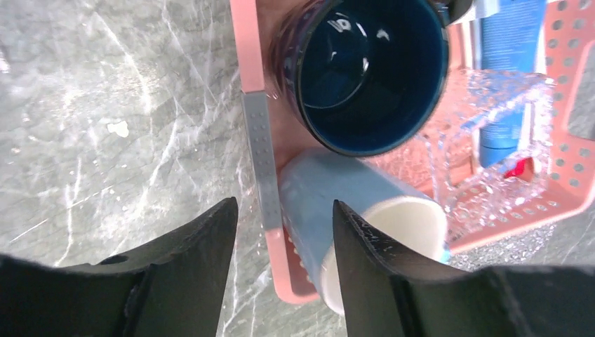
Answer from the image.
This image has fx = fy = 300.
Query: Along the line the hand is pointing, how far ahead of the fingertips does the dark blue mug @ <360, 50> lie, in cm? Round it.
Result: 13 cm
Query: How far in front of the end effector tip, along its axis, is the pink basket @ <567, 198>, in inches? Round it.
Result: 3 in
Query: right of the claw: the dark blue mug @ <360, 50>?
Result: Yes
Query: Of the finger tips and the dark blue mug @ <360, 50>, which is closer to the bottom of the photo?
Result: The finger tips
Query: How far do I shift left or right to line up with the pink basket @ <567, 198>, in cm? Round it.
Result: Right: 26 cm
